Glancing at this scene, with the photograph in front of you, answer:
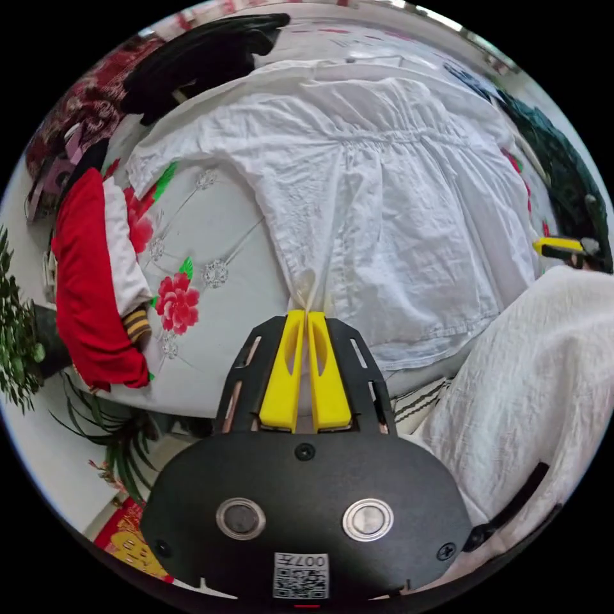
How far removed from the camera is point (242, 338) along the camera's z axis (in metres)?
0.194

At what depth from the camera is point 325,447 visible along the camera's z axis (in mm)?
47

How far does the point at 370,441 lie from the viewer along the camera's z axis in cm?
4.8

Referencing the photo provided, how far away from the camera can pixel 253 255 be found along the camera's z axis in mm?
196

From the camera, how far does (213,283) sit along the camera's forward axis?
0.198 meters

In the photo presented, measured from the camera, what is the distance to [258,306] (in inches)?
7.66

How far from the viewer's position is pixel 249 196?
0.201 meters

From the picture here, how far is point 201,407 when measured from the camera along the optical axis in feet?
0.675

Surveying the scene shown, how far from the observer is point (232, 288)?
19.4cm

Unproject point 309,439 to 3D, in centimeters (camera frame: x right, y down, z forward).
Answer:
(0.0, 4.1, 5.0)
